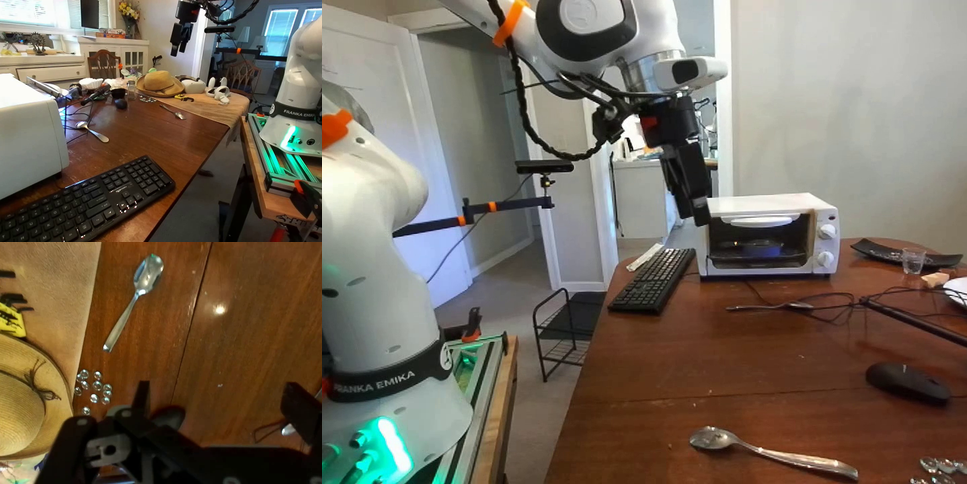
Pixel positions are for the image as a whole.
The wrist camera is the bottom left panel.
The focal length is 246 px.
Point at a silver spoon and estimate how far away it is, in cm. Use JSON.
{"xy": [133, 299], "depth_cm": 42.7}
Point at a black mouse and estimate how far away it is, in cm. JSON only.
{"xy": [170, 416], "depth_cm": 52.8}
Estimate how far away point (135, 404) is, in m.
0.128
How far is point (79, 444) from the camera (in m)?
0.093
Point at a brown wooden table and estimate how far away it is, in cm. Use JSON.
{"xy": [254, 326], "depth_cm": 43.4}
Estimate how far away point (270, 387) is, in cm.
49.6
